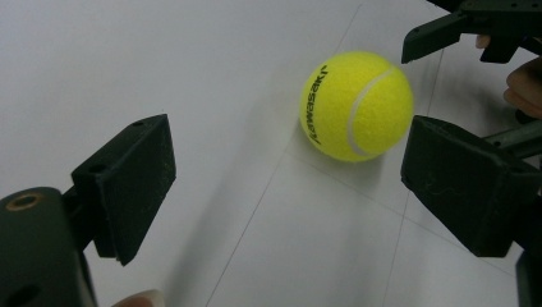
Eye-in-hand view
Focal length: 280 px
more remote of the spot at pixel 312,85 and the spot at pixel 410,53 ... the spot at pixel 410,53
true distance the spot at pixel 312,85 to the spot at pixel 285,280 ... 11.2cm
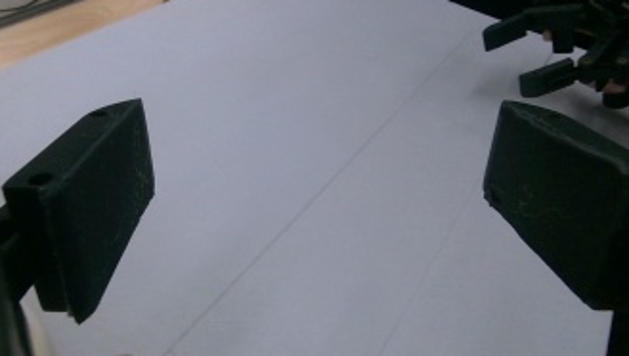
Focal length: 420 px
more remote of the spot at pixel 113,253 and the spot at pixel 293,119 ... the spot at pixel 293,119
true distance the spot at pixel 524,33 to the spot at pixel 245,35 ... 28.4cm
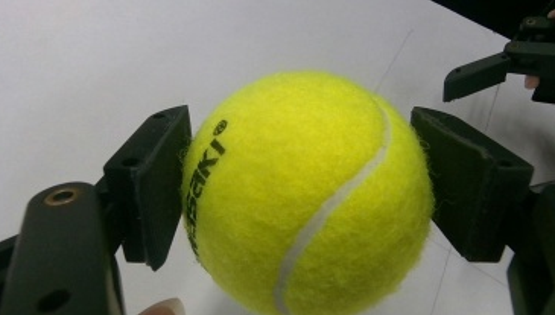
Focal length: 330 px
more remote of the spot at pixel 262,282 and the spot at pixel 511,111 ... the spot at pixel 511,111
true distance the spot at pixel 298,165 to the spot at pixel 501,206 ... 4.9cm
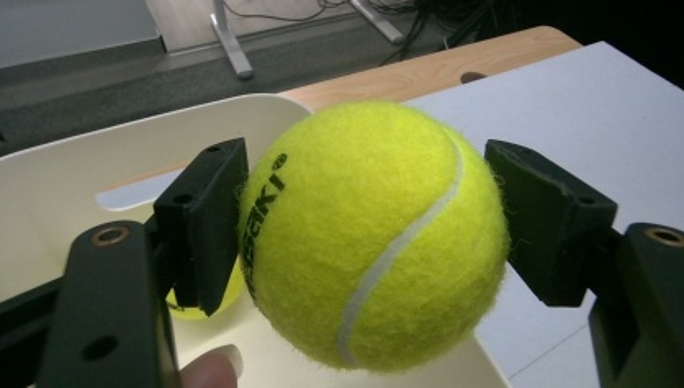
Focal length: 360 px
more remote of the spot at pixel 20,346 and the spot at pixel 504,90 ... the spot at pixel 504,90
true distance the spot at pixel 459,102 to the spot at pixel 524,121 ... 8.4cm
